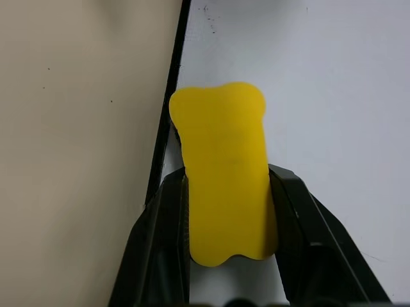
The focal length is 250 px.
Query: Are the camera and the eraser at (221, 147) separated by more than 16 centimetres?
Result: no
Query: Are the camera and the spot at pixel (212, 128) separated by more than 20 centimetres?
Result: no
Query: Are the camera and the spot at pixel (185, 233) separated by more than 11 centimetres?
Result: no
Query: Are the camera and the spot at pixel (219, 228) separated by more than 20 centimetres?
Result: no
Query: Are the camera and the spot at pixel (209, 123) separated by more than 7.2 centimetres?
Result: yes
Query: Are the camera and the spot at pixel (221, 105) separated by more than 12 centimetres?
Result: no
